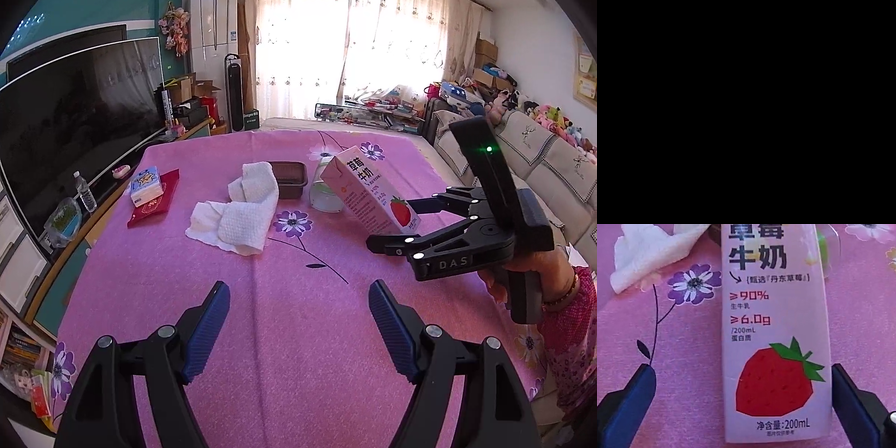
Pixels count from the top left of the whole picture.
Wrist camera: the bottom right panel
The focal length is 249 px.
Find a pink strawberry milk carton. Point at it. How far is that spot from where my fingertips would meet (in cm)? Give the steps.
Where the fingertips would meet: at (741, 370), depth ≈ 12.9 cm
Pink strawberry milk carton: at (775, 321), depth ≈ 10.7 cm
Ahead = object depth - fingertip depth = 10.7 - 12.9 = -2.2 cm
Right of the fingertips ≈ 1.4 cm
Down from the fingertips ≈ -2.8 cm
Straight-line distance = √(ahead² + right² + down²) = √((-2.2)² + 1.4² + (-2.8)²) = 3.8 cm
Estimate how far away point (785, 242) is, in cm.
11.6
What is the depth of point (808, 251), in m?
0.114
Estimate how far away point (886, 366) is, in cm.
14.4
